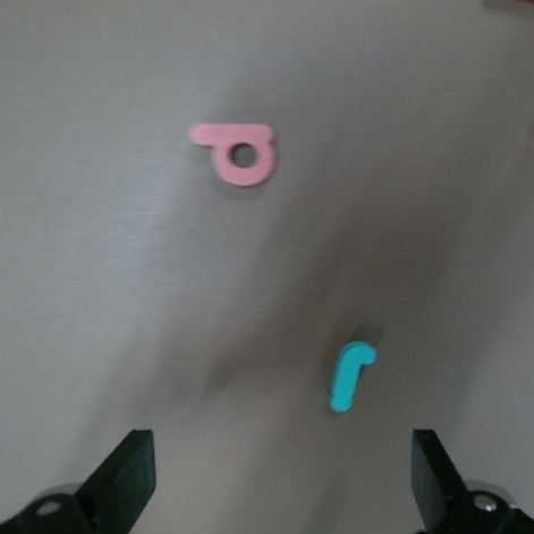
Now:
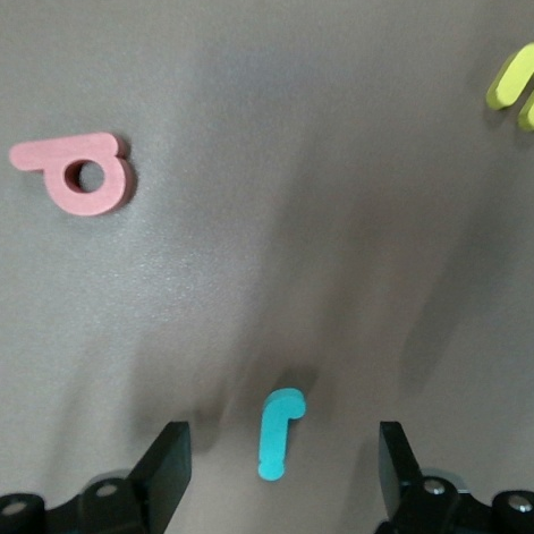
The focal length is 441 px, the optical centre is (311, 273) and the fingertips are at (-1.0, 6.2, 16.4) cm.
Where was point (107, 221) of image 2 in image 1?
[247, 192]
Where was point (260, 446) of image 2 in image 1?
[333, 383]
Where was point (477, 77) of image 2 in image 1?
out of view
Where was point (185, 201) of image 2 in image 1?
[308, 184]
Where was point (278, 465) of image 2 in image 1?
[347, 399]
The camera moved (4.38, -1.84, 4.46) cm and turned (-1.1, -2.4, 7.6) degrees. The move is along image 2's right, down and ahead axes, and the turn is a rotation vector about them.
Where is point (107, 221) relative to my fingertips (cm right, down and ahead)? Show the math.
Same point in image 1: (247, 192)
Lens distortion: small
Without the rotation = (247, 192) rotated by (1.1, 2.4, -7.6) degrees = (255, 192)
Shift in x = 255 - 107 = 148 px
Pixels from centre = 255 - 311 = -56 px
Depth = (focal length × move right - pixels from centre × move ahead) / shift = (441 × 4.38 - (-56) × 4.46) / 148 = (1931.58 - (-249.76)) / 148 = 2181.34 / 148 = 14.7 cm
Right of the camera = (x - centre x) × depth / focal length = (107 - 311) × 14.7 / 441 = -6.8 cm
Down from the camera = (y - centre y) × depth / focal length = (221 - 273) × 14.7 / 441 = -1.7 cm
From the fingertips = (right, down, depth) - fingertips = (-6.8, -1.7, 14.7) - (-1.0, 6.2, 16.4) = (-5.8, -7.9, -1.7) cm
Between the fingers? no
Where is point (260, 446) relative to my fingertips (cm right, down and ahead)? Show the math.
Same point in image 1: (333, 383)
Lens distortion: small
Without the rotation = (333, 383) rotated by (1.1, 2.4, -7.6) degrees = (365, 369)
Shift in x = 365 - 260 = 105 px
Pixels from centre = 365 - 311 = 54 px
Depth = (focal length × move right - pixels from centre × move ahead) / shift = (441 × 4.38 - 54 × 4.46) / 105 = (1931.58 - 240.84) / 105 = 1690.74 / 105 = 16.1 cm
Right of the camera = (x - centre x) × depth / focal length = (260 - 311) × 16.1 / 441 = -1.9 cm
Down from the camera = (y - centre y) × depth / focal length = (446 - 273) × 16.1 / 441 = 6.3 cm
From the fingertips = (right, down, depth) - fingertips = (-1.9, 6.3, 16.1) - (-1.0, 6.2, 16.4) = (-0.9, 0.1, -0.3) cm
Between the fingers? yes
